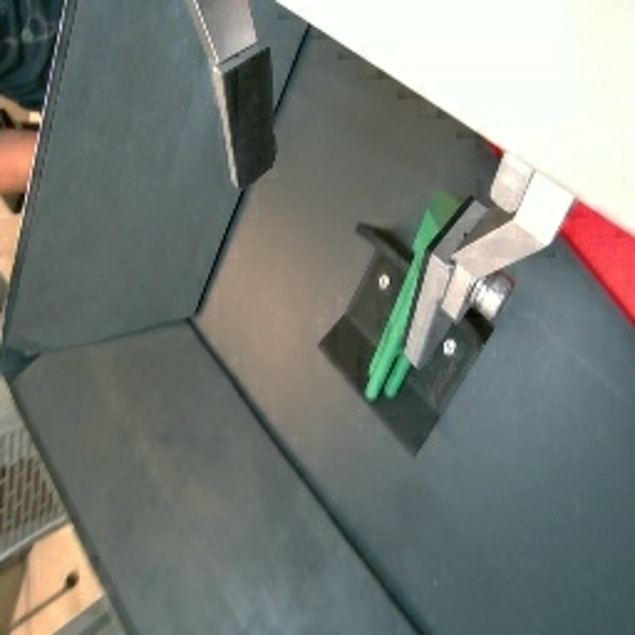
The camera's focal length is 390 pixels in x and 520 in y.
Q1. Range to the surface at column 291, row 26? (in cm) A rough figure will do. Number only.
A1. 40

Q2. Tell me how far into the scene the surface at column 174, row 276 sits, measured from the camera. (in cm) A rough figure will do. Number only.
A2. 49

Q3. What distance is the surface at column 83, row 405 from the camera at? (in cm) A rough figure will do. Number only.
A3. 48

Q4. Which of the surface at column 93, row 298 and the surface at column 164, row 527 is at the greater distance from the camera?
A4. surface at column 93, row 298

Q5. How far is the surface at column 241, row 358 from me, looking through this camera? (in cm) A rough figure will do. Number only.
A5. 48

